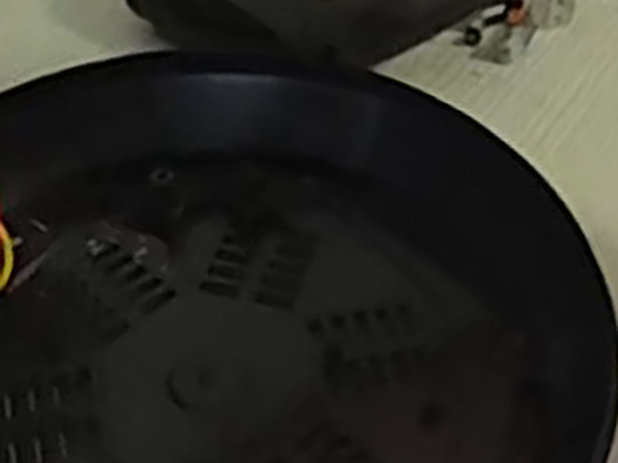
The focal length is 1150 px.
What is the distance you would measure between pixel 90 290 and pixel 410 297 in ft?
0.37

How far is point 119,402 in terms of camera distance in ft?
1.24

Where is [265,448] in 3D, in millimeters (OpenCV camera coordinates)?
(-14, 69, 363)

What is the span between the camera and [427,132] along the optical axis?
0.44 meters

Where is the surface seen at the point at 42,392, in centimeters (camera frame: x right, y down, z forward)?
(-8.8, 5.3, 38.3)

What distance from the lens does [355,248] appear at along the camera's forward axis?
1.385 feet

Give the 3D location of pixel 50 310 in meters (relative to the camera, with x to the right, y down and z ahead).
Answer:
(-0.089, 0.028, 0.407)

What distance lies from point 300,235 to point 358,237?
21 millimetres

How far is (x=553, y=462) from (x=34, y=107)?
0.23m

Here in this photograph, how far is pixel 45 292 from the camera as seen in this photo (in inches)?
16.26

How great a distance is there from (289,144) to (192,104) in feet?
0.13

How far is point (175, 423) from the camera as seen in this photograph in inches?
14.46

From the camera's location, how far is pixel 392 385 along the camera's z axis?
1.249 feet

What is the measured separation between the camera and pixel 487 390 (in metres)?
0.38

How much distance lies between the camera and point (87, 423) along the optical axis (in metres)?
0.37

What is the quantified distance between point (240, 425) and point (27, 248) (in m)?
0.11

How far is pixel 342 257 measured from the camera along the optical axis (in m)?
0.42

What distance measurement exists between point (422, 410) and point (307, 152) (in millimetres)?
122
